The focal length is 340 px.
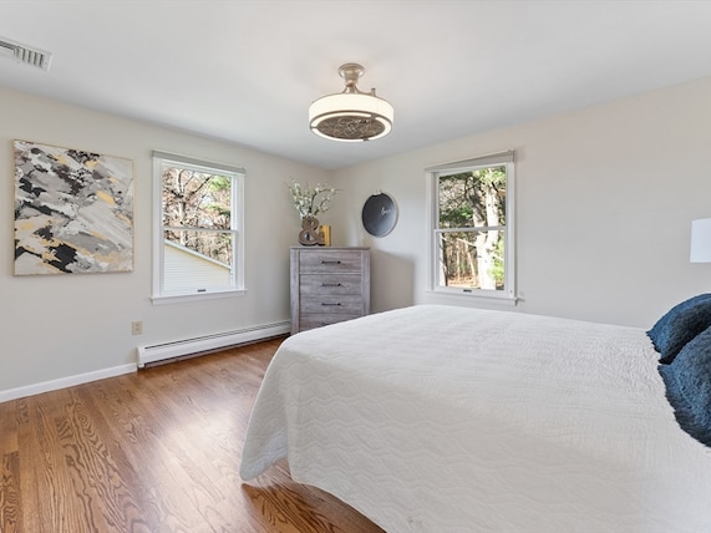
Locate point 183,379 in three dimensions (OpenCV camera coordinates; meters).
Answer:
(-1.45, 0.95, 2.82)

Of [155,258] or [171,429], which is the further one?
[155,258]

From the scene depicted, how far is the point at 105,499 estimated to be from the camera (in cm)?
143

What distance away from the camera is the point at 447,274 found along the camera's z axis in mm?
3724

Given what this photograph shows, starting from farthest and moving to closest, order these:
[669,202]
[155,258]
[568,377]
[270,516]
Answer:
[155,258] → [669,202] → [270,516] → [568,377]

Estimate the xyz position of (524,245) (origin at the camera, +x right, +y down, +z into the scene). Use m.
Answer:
(1.54, -0.19, 3.14)

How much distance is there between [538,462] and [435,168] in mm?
3232

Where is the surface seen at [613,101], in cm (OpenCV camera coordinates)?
(196, -126, 264)

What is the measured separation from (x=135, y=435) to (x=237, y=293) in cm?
196

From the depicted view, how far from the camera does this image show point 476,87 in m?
2.42

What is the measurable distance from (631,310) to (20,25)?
427cm

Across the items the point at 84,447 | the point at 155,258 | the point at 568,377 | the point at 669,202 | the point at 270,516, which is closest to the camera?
the point at 568,377

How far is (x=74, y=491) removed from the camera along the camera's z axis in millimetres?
1473

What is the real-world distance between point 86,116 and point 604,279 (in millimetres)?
4367

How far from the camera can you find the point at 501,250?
10.9 ft

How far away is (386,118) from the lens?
6.68 feet

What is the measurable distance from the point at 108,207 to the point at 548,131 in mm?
3812

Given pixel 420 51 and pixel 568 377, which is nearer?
pixel 568 377

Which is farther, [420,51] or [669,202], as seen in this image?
[669,202]

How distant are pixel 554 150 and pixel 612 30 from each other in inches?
47.3

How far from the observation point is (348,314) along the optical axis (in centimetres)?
382

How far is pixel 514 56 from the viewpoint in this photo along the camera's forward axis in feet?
6.72

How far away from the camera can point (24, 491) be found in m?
1.47
